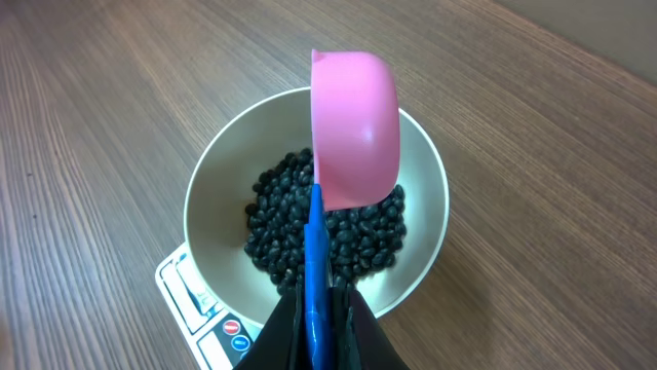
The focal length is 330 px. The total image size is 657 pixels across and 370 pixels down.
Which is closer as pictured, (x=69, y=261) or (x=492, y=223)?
(x=492, y=223)

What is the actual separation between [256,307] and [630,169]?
328mm

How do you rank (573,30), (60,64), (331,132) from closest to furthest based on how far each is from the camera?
1. (331,132)
2. (573,30)
3. (60,64)

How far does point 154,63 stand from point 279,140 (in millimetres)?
284

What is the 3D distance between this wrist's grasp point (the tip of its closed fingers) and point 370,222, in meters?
0.150

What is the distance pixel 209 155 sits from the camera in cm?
23.6

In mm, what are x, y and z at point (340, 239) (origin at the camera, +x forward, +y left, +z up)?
(237, -11, -39)

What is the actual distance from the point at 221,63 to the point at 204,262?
29.7 cm

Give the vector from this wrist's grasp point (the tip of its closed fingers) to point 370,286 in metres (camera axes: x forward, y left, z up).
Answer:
(0.141, -0.032, -0.037)

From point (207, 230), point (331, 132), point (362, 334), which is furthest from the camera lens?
point (207, 230)

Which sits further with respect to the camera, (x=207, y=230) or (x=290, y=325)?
(x=207, y=230)

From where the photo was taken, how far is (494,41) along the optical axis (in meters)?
0.365

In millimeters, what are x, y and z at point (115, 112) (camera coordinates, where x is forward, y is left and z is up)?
(411, 261, 89)

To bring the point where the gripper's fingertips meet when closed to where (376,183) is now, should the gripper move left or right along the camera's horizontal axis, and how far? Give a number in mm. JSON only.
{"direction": "right", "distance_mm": 21}

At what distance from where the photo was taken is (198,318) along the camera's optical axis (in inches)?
10.69

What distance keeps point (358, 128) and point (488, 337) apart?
214 mm

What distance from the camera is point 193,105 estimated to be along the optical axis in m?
0.395

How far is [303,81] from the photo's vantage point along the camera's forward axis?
0.384 m

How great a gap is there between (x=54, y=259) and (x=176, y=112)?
0.199m

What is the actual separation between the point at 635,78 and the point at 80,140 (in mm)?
605

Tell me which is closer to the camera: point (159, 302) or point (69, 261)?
point (159, 302)

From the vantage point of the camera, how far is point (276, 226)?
25.2 cm

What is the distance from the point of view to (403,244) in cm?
24.0

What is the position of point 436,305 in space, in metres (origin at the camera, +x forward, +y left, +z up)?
(0.263, -0.089, -0.096)

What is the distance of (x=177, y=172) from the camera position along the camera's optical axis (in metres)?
0.358

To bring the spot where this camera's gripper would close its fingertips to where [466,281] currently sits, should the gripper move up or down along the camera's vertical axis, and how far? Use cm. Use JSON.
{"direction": "down", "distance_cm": 4.3}

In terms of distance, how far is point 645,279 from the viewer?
24.8 cm
